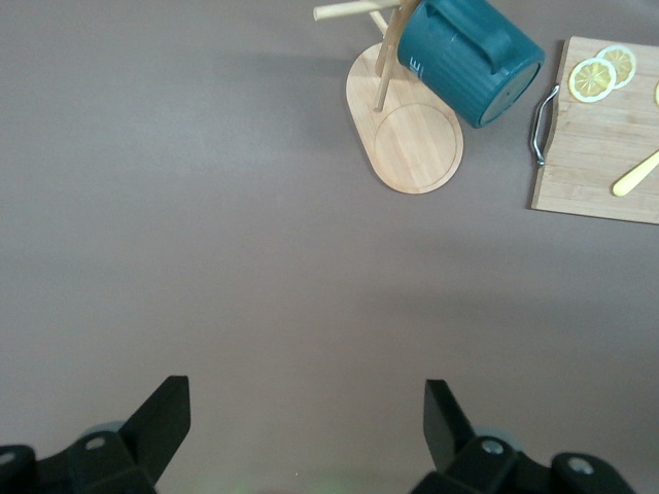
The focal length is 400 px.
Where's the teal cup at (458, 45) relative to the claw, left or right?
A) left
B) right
B)
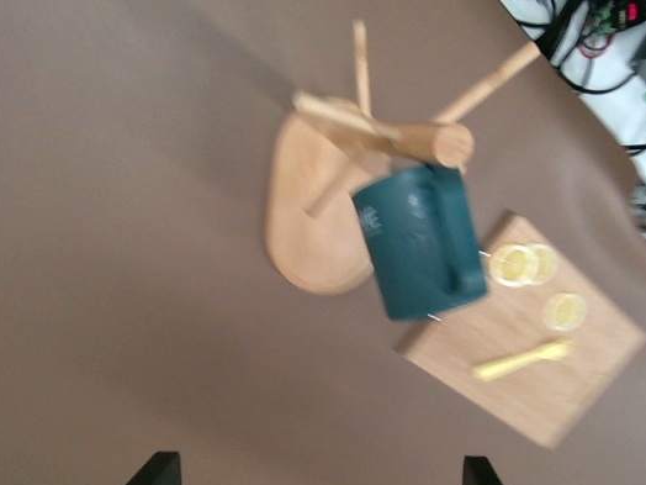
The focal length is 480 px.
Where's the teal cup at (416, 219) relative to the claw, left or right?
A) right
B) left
A)
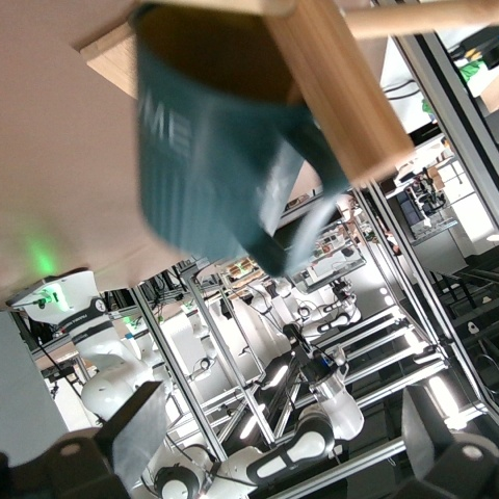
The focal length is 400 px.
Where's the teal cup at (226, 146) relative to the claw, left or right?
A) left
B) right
A)
